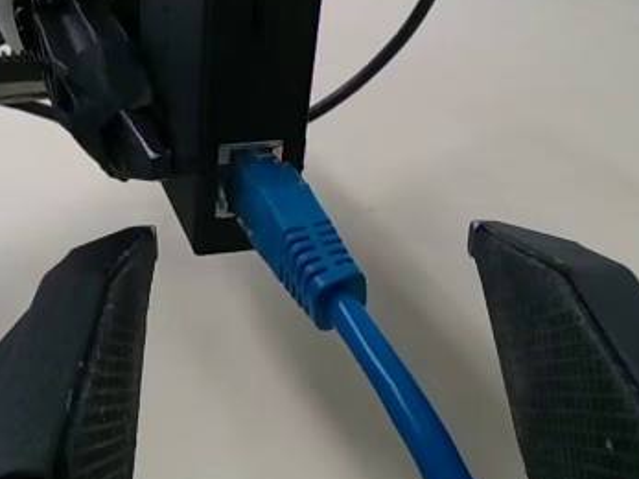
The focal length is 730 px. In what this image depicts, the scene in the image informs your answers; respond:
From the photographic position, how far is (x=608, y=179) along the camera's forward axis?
307mm

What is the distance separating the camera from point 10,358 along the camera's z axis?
6.7 cm

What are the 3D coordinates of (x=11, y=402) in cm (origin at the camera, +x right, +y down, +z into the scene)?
(-2.7, 1.4, 6.2)

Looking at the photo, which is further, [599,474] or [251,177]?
[251,177]

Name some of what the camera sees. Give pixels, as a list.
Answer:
- blue Ethernet cable [400, 384]

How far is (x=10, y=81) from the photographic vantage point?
18.7 centimetres

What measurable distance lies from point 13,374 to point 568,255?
0.198 ft

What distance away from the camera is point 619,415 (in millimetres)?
68

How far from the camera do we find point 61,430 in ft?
0.196

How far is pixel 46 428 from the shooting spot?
60 millimetres

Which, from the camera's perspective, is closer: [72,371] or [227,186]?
[72,371]

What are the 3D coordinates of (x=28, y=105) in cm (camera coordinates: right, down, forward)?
(-9.4, -4.3, 22.4)

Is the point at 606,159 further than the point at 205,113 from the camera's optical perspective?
Yes

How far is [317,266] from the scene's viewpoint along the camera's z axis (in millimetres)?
106

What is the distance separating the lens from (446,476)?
0.082 meters

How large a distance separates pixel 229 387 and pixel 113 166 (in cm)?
14.4

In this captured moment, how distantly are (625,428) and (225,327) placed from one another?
24.1cm
